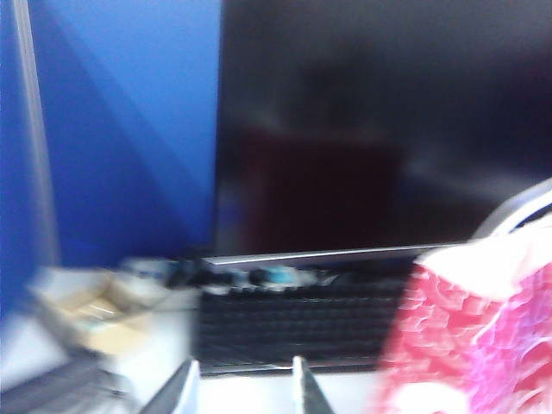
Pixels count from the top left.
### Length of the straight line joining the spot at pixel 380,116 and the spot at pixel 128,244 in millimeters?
462mm.

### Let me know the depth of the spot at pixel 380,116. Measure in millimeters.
463mm.

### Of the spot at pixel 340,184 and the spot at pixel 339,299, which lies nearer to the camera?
The spot at pixel 340,184.

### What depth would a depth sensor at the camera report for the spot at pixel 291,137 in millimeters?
438mm.

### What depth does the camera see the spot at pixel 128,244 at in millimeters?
666mm.

